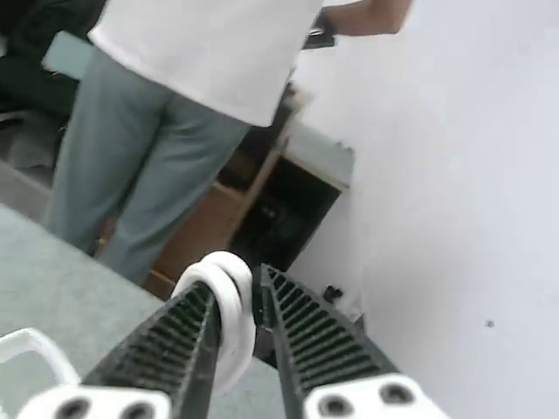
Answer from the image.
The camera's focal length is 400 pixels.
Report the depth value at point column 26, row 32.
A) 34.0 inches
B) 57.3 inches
B
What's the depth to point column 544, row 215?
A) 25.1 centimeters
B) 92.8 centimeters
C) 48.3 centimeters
B
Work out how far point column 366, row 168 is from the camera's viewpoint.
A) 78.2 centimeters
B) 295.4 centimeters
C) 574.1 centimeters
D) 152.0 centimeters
D
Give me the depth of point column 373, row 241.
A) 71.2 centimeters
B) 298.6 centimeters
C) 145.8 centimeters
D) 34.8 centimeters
C
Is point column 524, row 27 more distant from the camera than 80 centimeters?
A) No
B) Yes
B
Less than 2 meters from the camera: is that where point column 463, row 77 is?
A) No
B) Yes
B
